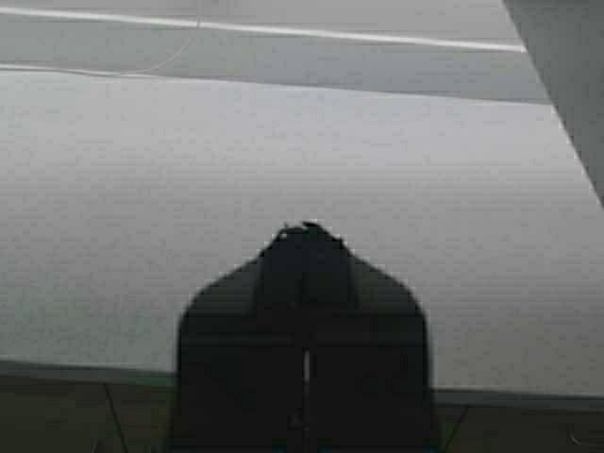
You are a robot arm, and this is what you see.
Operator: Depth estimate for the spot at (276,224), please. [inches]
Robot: 27.9 inches.
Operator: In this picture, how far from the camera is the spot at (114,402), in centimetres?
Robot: 56.2 centimetres.
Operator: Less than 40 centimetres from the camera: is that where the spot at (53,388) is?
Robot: No.
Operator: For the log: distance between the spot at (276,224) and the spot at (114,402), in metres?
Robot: 0.258 metres.
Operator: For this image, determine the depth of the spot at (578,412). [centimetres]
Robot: 59.7 centimetres.
